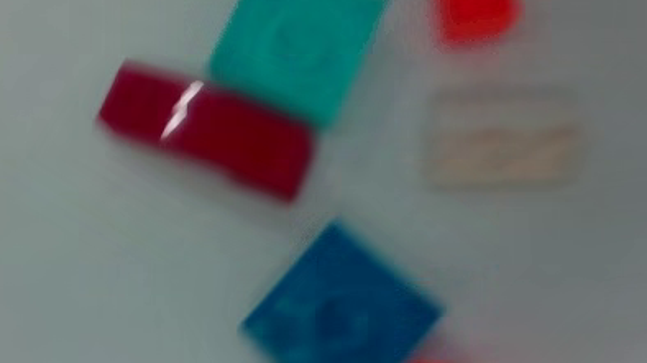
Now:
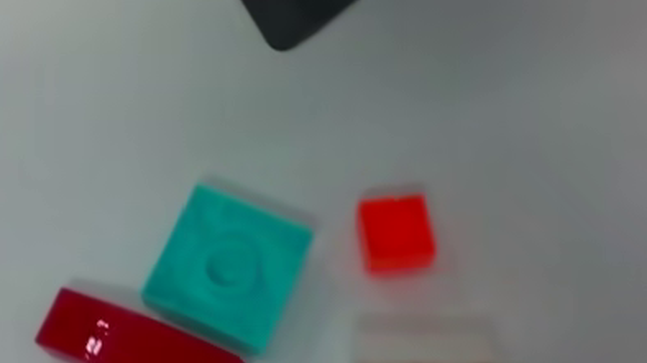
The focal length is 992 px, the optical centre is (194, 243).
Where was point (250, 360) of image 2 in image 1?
[319, 132]
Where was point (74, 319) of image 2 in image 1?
[139, 93]
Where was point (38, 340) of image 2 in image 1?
[100, 117]
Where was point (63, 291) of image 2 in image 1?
[126, 64]
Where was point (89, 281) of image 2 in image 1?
[149, 56]
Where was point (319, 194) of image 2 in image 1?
out of view
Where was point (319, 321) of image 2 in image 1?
[390, 93]
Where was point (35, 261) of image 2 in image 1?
[94, 38]
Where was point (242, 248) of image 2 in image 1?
[310, 16]
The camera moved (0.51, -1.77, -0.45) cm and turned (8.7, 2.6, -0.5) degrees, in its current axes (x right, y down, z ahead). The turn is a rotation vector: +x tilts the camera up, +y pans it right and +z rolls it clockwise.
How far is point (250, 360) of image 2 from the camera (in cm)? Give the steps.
Same point in image 1: (319, 132)
Lens distortion: small
With the camera's turn undone = (319, 132) rotated by (-8.7, -2.6, 0.5) degrees = (273, 284)
Disparity in y = 284 - 360 = -76 px
Pixels from centre = 284 - 243 = 41 px
Depth = (focal length * move down - pixels from centre * move ahead) / disparity = (992 * (-1.77) - 41 * (-0.45)) / (-76) = (-1755.84 - (-18.45)) / (-76) = -1737.39 / (-76) = 22.9 cm
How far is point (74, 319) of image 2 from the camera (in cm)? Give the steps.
Same point in image 1: (139, 93)
Lens distortion: small
With the camera's turn undone = (139, 93) rotated by (-8.7, -2.6, 0.5) degrees = (95, 244)
Disparity in y = 244 - 319 = -75 px
Pixels from centre = 244 - 243 = 1 px
Depth = (focal length * move down - pixels from centre * move ahead) / disparity = (992 * (-1.77) - 1 * (-0.45)) / (-75) = (-1755.84 - (-0.45)) / (-75) = -1755.39 / (-75) = 23.4 cm
